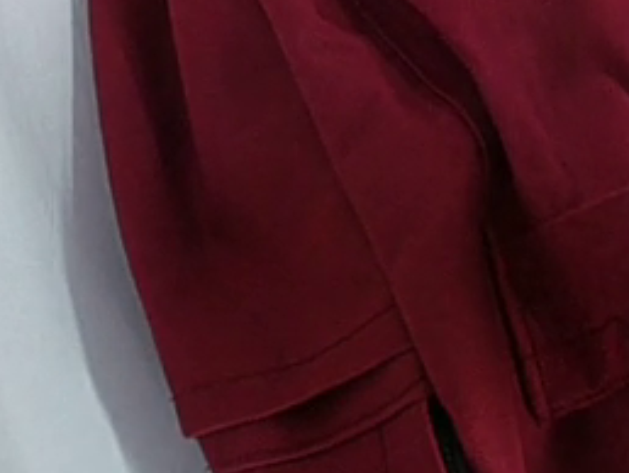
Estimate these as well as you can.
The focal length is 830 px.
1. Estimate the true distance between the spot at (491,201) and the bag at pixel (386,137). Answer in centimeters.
I'd say 2.6 centimeters.
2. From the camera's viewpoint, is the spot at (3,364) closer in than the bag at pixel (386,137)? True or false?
False
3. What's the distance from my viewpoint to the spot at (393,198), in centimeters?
I'd estimate 17.3 centimeters.
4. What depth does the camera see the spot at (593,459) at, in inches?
It's about 7.1 inches away.
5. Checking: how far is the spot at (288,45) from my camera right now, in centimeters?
Its depth is about 19.3 centimeters.
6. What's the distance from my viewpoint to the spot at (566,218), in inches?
Its depth is about 6.5 inches.
